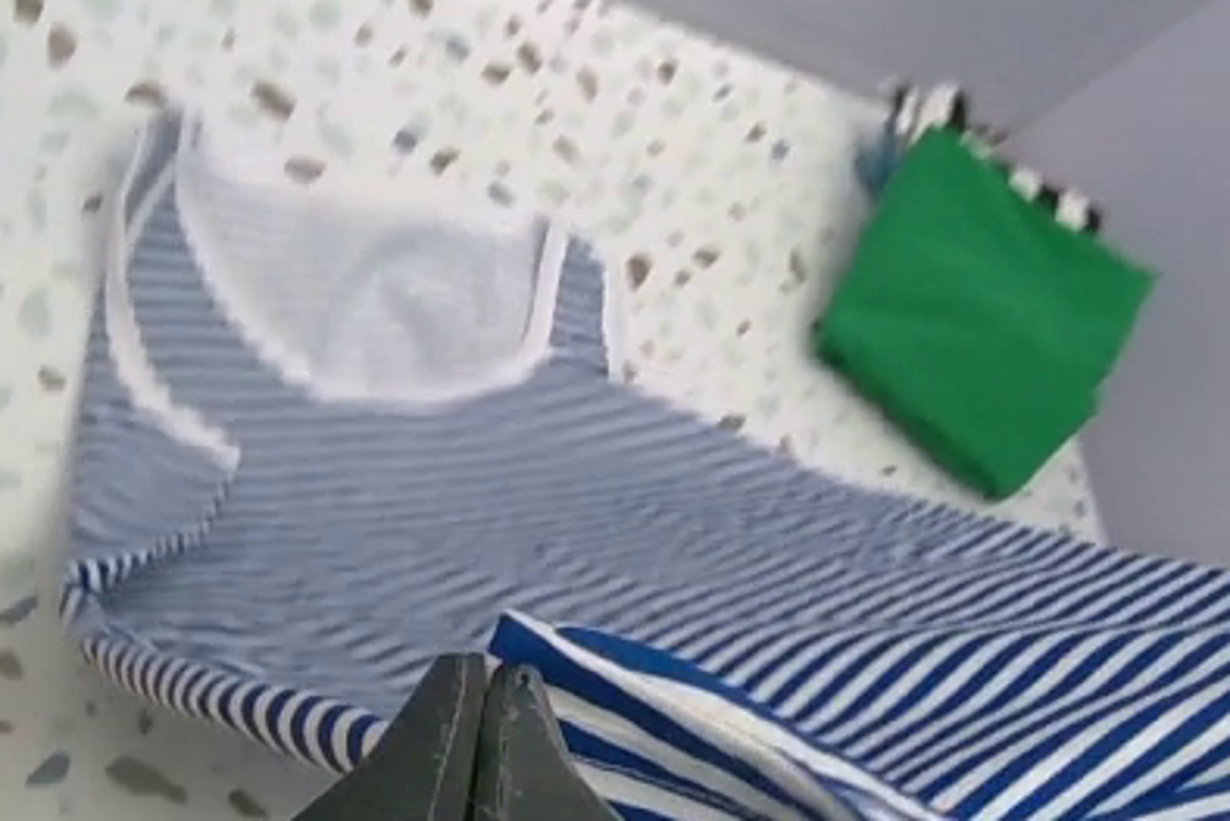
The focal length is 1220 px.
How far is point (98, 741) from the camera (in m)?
0.433
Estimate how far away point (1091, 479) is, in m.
0.920
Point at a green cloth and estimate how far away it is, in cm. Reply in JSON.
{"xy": [981, 316], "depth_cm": 75.5}
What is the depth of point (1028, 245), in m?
0.786
